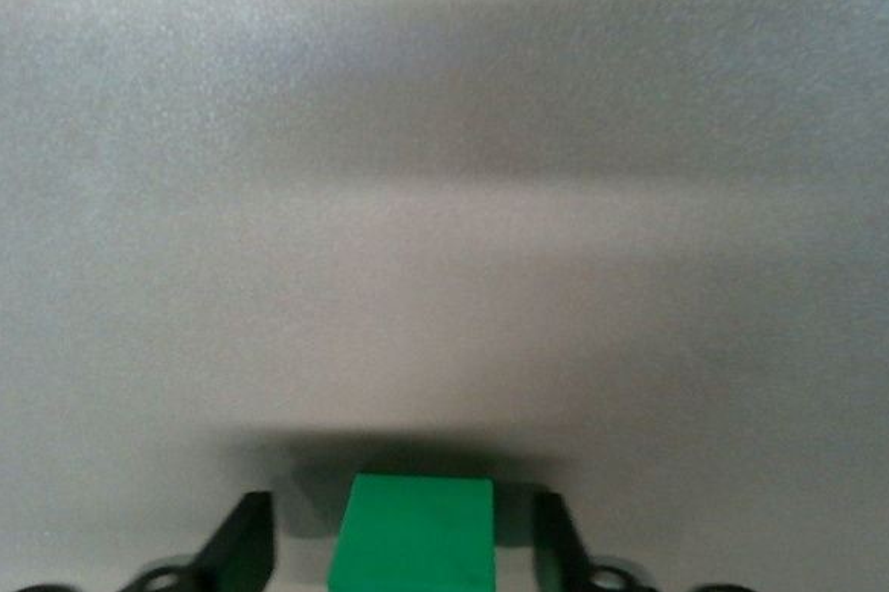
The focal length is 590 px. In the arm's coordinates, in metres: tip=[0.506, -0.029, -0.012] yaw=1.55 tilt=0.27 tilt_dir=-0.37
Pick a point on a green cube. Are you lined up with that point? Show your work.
Green cube: at (410, 580)
Spot straight below the gripper: (403, 542)
Offset right in the image ≈ 0.008 m
Offset up in the image ≈ 0.025 m (measured parallel to the ground, though from here the point appears below the landing spot)
Image right, in the arm's axes = (cos(yaw), sin(yaw)) = (cos(1.55), sin(1.55)) = (0.021, 1.000)
Image up, in the arm's axes = (-sin(yaw), cos(yaw)) = (-1.000, 0.021)
Move = offset right · image right + offset up · image up = 0.008 · (0.021, 1.000) + 0.025 · (-1.000, 0.021) = (-0.025, 0.009) m
New position = tip + move = (0.506, -0.029) + (-0.025, 0.009) = (0.481, -0.020) m
Distance to move = √((-0.025)² + 0.009²) = 0.027 m
Lined up (within 0.02 m)? 0.027 ≥ 0.02, so no
